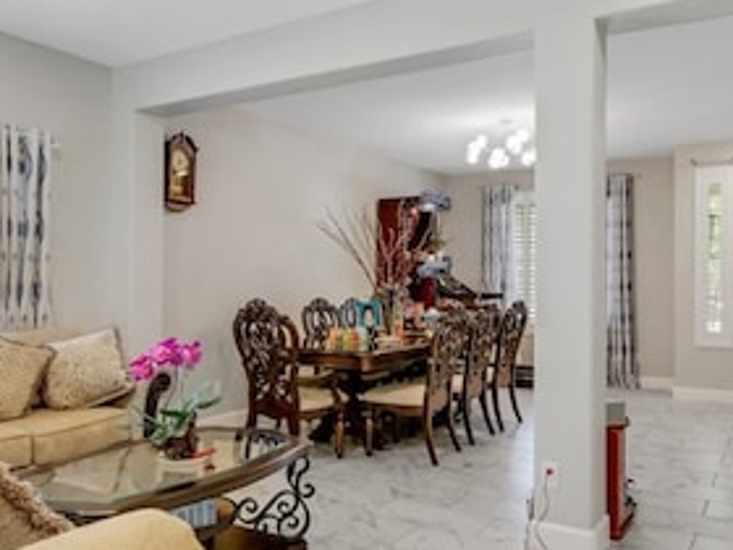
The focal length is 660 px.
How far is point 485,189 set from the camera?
26.7 feet

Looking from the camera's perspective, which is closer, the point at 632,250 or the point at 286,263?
the point at 286,263

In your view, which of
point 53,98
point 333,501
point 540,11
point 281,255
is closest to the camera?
point 540,11

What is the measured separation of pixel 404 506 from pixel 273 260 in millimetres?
3037

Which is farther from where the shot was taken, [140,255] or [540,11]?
[140,255]

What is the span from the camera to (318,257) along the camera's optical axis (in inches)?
257

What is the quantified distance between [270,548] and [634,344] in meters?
5.62

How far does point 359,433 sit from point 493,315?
136 centimetres

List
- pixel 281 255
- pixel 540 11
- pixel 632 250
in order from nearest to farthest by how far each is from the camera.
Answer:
pixel 540 11 → pixel 281 255 → pixel 632 250

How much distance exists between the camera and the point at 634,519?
3194 mm

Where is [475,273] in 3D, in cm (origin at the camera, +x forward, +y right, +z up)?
(825, 137, 1)

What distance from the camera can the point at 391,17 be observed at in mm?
3330

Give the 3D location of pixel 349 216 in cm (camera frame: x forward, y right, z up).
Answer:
(700, -16, 61)

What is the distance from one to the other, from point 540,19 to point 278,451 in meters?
2.14

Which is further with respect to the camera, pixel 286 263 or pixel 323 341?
pixel 286 263

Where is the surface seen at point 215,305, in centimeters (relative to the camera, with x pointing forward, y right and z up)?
(533, -119, -25)

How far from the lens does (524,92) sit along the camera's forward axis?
4992 millimetres

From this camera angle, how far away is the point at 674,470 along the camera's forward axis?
4.09m

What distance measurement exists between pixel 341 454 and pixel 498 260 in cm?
423

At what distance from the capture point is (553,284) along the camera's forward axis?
2838mm

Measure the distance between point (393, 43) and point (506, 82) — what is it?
1684 millimetres

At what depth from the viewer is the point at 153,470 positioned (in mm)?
2439

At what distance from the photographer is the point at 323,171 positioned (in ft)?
21.7
